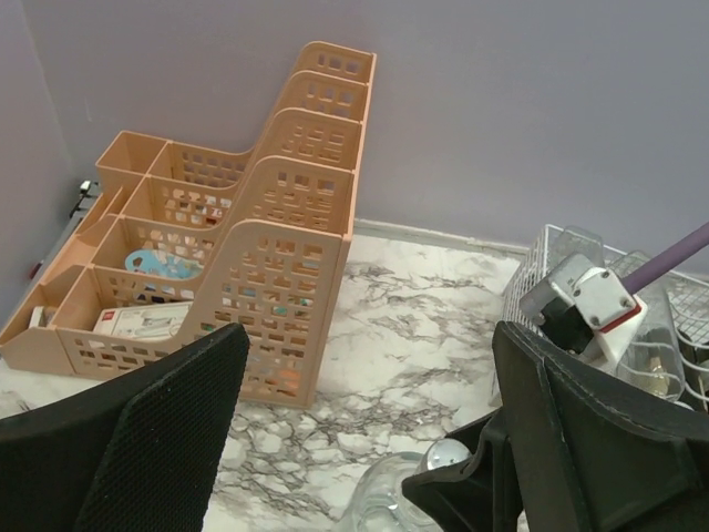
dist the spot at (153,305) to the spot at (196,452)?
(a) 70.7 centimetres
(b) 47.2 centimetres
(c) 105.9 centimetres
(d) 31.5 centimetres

(b) 47.2 centimetres

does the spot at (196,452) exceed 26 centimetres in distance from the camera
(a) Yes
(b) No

(b) No

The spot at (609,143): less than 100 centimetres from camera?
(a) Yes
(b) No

(a) Yes

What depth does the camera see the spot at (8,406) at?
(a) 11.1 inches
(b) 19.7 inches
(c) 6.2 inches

(b) 19.7 inches

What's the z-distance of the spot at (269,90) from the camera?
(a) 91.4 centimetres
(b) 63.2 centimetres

(b) 63.2 centimetres

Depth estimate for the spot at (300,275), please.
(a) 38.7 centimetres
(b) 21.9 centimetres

(a) 38.7 centimetres

